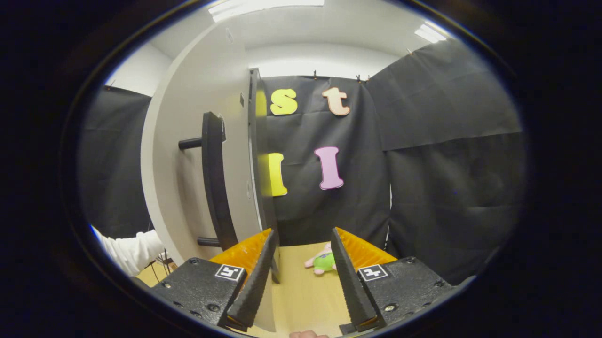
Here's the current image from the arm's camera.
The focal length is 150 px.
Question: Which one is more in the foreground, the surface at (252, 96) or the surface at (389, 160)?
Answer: The surface at (252, 96).

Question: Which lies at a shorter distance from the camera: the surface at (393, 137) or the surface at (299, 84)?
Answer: The surface at (393, 137).

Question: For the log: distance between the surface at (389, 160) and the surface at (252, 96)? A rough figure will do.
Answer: About 95 cm.

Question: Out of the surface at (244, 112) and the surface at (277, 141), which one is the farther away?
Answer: The surface at (277, 141).

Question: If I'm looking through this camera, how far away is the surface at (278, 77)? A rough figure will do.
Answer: About 98 cm.

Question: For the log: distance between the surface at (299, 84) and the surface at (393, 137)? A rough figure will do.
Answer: About 82 cm.

